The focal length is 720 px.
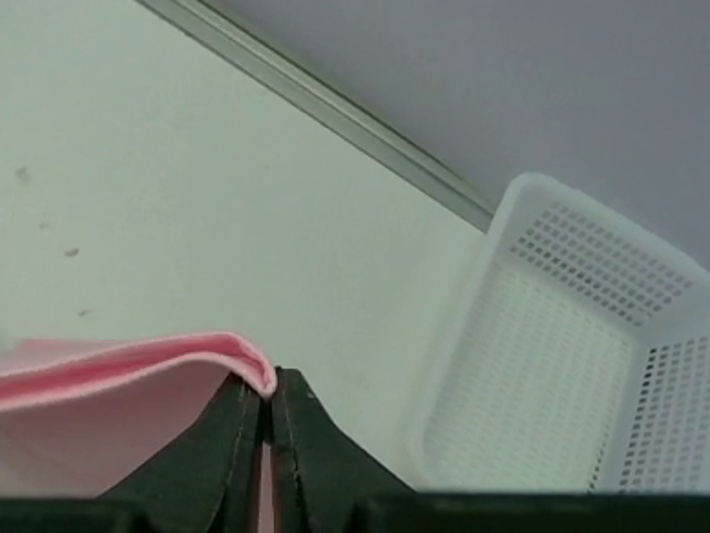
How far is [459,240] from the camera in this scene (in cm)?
79.3

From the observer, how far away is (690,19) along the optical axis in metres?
0.591

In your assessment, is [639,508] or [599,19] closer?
[639,508]

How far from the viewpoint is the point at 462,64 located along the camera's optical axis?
0.713 metres

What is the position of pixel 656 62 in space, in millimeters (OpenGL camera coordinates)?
(247, 168, -630)

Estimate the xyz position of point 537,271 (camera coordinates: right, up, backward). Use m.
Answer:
(0.192, -0.005, -0.795)

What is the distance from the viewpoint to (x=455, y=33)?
689mm

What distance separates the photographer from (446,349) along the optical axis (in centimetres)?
61.6

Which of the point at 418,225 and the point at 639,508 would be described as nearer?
the point at 639,508

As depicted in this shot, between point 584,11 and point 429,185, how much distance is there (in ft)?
0.828

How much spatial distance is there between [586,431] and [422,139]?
34.8 centimetres

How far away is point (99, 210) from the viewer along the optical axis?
0.658m

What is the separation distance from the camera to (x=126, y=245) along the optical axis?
653 mm

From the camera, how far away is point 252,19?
785mm

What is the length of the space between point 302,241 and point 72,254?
8.80 inches

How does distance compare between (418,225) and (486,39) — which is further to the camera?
(418,225)

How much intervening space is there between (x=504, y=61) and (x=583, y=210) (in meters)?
0.165
